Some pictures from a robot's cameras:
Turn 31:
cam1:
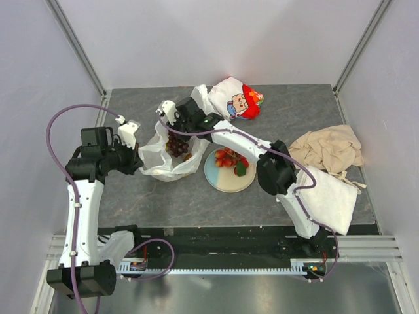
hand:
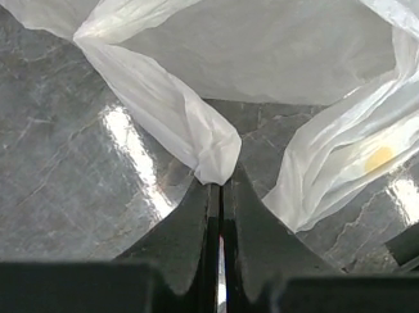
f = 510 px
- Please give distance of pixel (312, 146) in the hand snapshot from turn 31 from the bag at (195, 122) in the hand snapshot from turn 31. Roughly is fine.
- 5 cm
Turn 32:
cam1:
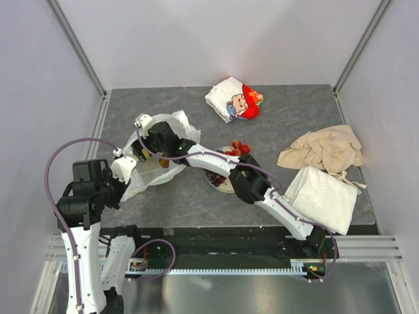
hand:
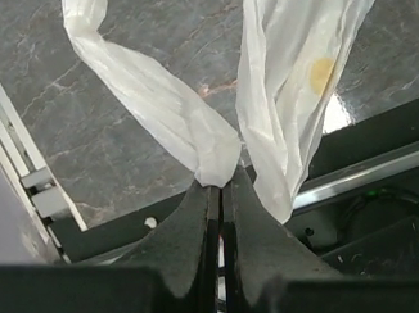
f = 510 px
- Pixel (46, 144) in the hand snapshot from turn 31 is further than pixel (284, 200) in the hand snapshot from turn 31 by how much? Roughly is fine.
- 19 cm
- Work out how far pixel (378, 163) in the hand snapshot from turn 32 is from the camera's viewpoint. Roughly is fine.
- 34 cm
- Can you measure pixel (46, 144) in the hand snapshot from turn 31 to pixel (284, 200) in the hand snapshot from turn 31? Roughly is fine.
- 23 cm
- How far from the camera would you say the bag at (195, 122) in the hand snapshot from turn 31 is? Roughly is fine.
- 13 cm
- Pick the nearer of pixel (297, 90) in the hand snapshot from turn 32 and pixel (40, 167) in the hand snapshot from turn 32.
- pixel (297, 90) in the hand snapshot from turn 32
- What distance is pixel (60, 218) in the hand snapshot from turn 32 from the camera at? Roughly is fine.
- 45 cm
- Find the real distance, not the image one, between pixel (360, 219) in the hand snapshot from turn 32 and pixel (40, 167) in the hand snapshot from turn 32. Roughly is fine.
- 27 cm
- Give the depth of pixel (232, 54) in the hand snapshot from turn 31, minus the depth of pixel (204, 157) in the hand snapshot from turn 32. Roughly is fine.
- 18 cm
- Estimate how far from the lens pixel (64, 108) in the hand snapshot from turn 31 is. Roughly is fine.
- 35 cm
